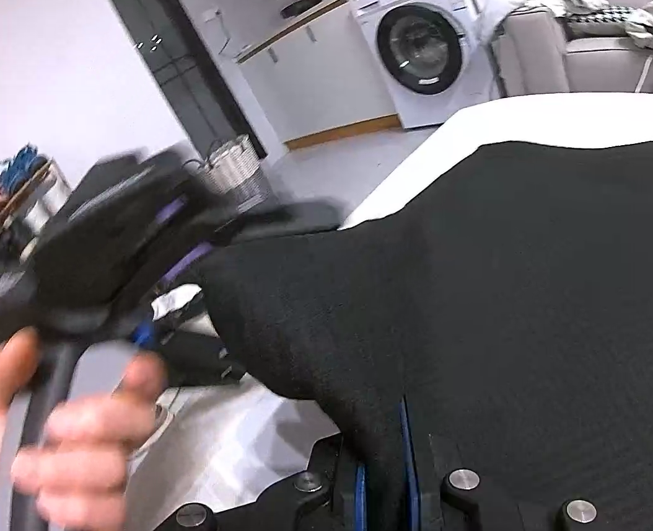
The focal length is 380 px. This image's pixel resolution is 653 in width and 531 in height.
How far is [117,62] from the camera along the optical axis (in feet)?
4.835

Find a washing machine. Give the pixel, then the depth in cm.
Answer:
(414,48), 167.8 cm

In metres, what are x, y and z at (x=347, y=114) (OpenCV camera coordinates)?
(0.113, -1.009, 2.397)

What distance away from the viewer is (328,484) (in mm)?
69

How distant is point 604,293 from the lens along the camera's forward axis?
0.492ft

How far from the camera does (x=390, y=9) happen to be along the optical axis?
1.579 meters

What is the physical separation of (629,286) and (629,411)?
0.071 metres

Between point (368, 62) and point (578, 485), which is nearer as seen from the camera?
point (578, 485)

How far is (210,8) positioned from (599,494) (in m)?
3.384

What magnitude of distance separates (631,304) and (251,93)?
3.106 meters

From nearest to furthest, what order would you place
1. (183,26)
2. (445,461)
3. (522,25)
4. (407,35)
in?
(445,461) < (522,25) < (407,35) < (183,26)

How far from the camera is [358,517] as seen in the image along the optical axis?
0.061 metres

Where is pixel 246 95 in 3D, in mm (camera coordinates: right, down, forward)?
(-662, -1361, 2786)

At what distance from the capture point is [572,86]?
1.104 metres

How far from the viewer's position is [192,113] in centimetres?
254.1

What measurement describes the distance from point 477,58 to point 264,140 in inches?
73.77

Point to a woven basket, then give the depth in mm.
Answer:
[234, 172], 1413 mm

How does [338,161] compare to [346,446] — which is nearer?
[346,446]

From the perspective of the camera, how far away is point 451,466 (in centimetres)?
7.2
